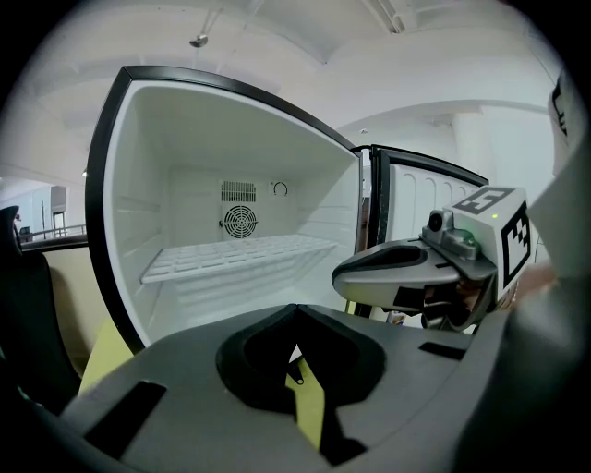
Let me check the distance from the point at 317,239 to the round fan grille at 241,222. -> Around 19.9 cm.
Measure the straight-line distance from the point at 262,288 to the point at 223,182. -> It comes to 31.8 cm.
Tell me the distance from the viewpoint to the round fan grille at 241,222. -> The depth is 33.3 cm.
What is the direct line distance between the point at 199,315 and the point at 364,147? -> I'd say 55.7 cm.
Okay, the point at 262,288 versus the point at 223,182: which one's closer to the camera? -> The point at 223,182 is closer to the camera.
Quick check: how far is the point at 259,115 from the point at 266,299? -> Around 44.7 cm.
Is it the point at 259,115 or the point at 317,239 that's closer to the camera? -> Going with the point at 259,115.
